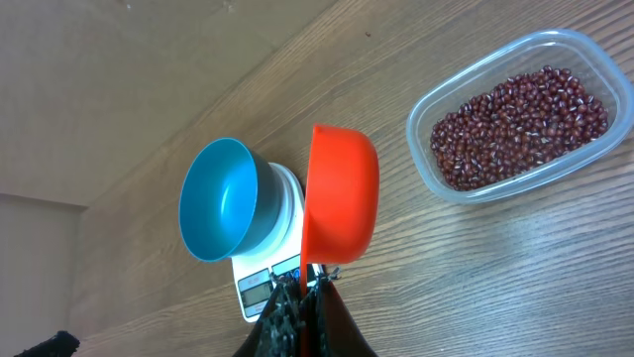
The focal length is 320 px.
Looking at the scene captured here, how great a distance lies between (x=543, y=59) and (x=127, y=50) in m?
0.579

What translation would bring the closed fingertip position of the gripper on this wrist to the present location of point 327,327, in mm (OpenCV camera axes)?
(3, -5, -31)

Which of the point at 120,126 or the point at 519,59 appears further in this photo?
the point at 120,126

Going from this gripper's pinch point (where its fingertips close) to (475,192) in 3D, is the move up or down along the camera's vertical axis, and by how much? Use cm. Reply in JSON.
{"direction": "up", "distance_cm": 2.1}

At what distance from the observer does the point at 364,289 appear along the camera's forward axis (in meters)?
0.384

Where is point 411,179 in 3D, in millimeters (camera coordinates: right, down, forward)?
(115, 4, 379)

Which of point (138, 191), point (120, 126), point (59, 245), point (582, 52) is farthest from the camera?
point (59, 245)

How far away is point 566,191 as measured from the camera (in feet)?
0.946

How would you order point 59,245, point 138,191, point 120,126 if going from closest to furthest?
1. point 120,126
2. point 138,191
3. point 59,245

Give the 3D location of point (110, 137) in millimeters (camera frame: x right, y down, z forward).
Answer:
(-453, -88, 709)

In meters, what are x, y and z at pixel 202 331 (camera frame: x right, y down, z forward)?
(-0.188, 0.260, 0.537)

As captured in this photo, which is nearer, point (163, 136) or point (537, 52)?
point (537, 52)

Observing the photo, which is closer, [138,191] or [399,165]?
[399,165]

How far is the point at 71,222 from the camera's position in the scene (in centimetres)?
97.1

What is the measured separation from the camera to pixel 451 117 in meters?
0.325

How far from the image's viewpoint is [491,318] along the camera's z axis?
301 mm

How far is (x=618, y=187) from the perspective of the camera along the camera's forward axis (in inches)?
10.57

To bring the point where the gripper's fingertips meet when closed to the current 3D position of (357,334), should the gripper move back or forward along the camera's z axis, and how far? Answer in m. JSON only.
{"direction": "back", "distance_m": 0.032}

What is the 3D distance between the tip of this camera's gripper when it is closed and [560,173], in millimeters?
242

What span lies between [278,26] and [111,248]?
2.253ft

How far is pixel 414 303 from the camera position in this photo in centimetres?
34.6

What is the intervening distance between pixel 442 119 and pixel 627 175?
156 mm

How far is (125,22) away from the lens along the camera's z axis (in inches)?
19.23

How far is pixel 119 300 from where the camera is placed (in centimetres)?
72.8

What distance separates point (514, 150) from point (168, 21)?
1.672 ft

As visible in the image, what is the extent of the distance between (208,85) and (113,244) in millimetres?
495

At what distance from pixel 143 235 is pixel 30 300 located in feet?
1.373
